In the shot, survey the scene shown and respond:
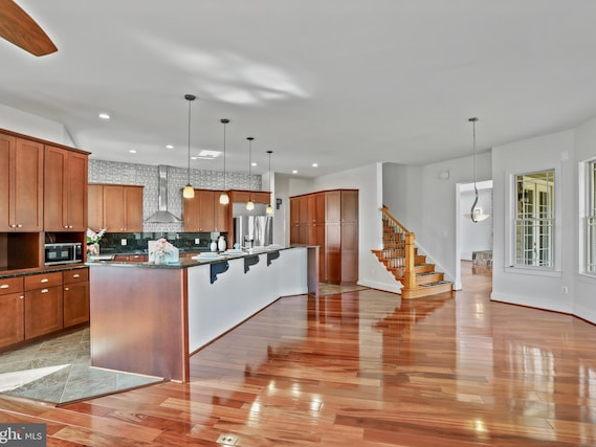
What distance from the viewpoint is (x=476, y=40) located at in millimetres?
2586

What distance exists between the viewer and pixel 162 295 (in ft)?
9.82

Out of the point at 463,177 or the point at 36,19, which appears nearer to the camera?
the point at 36,19

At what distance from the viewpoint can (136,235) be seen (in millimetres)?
7656

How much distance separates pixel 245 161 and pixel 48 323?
14.8 feet

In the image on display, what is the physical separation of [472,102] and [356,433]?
3673 mm

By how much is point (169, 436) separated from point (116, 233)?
6.25 m

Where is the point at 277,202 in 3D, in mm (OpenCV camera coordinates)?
(-574, -588, 9345)

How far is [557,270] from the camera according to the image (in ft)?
17.1

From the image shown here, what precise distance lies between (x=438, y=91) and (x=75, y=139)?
5.53 meters

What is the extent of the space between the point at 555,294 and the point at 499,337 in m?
2.12

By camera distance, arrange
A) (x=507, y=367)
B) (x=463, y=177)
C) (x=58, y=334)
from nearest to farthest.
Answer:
(x=507, y=367), (x=58, y=334), (x=463, y=177)

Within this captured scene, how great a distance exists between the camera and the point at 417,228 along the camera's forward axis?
26.5ft

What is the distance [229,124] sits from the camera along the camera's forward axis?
4707 mm

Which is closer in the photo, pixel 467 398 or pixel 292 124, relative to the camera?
pixel 467 398

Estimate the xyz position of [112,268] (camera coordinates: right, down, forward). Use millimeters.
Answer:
(-1733, 421, 3186)

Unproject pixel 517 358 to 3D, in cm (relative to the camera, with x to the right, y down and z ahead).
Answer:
(223, 137, 330)

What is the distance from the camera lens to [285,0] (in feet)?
7.12

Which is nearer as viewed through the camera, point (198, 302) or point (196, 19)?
point (196, 19)

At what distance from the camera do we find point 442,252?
753cm

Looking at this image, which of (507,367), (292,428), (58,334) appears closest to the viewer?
(292,428)

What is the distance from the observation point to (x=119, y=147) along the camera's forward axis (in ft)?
20.1

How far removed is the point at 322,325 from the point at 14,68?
428 centimetres
